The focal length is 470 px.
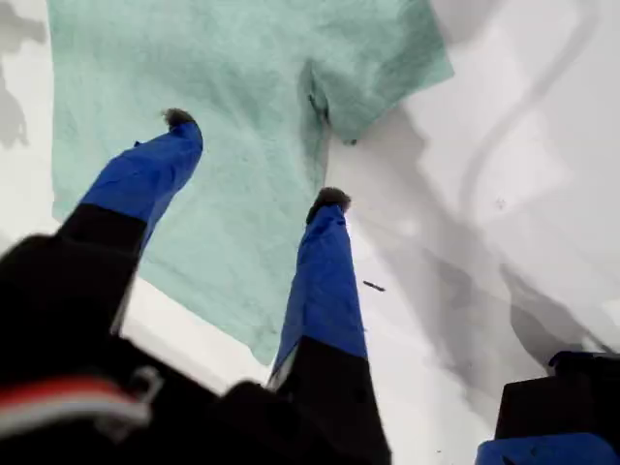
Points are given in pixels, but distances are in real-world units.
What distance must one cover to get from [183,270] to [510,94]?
0.286 meters

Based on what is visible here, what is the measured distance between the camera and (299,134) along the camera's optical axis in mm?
323

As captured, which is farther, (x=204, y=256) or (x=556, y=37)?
(x=204, y=256)

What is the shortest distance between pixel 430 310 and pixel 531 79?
147 mm

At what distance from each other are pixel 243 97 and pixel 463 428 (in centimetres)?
27.0

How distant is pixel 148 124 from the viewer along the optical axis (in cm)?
37.6

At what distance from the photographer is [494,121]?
26.1 centimetres

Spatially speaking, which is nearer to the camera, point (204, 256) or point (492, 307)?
point (492, 307)

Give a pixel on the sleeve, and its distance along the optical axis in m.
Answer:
(379, 68), 0.282 m

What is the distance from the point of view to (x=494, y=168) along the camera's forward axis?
26.7 cm

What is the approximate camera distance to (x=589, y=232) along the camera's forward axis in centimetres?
25.2

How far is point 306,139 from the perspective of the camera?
0.320 meters

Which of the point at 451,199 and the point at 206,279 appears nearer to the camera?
the point at 451,199

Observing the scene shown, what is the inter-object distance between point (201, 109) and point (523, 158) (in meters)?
0.222

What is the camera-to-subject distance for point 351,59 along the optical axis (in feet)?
0.947

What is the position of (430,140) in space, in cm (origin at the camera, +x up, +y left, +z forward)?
(5.4, -7.3, 28.1)

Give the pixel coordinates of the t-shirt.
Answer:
[241,58]

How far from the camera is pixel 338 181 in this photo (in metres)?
0.317

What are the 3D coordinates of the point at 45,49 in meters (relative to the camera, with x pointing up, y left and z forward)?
(0.160, 0.230, 0.420)
